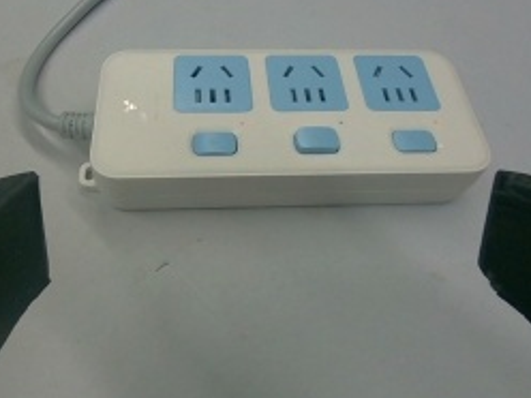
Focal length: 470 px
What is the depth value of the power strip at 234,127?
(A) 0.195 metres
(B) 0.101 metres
(A)
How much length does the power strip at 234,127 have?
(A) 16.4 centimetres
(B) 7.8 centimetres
(A)
